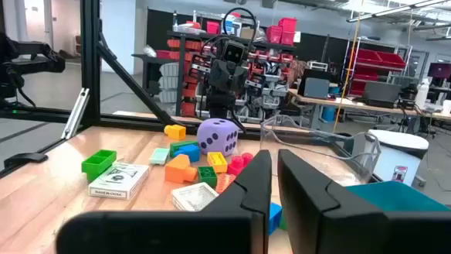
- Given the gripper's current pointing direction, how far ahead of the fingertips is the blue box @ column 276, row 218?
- Roughly 20.4 centimeters.
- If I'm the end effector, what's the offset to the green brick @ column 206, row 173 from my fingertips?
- 9.4 centimeters left; 22.3 centimeters down; 32.1 centimeters forward.
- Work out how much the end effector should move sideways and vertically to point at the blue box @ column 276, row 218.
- 3.2 centimeters right; 22.5 centimeters down.
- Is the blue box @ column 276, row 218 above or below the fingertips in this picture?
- Below.
